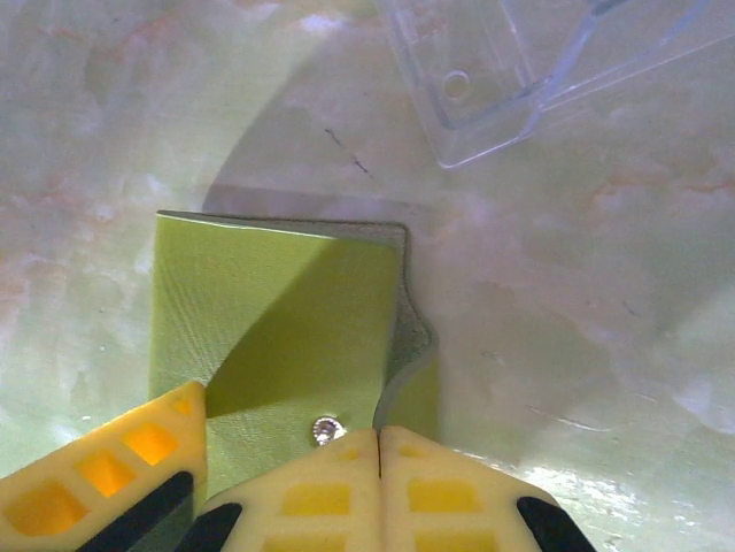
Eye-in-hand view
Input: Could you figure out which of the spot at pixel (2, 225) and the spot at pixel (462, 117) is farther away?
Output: The spot at pixel (2, 225) is the farther one.
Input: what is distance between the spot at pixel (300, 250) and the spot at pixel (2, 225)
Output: 14.1 cm
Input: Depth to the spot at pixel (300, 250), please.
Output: Around 10.8 cm.
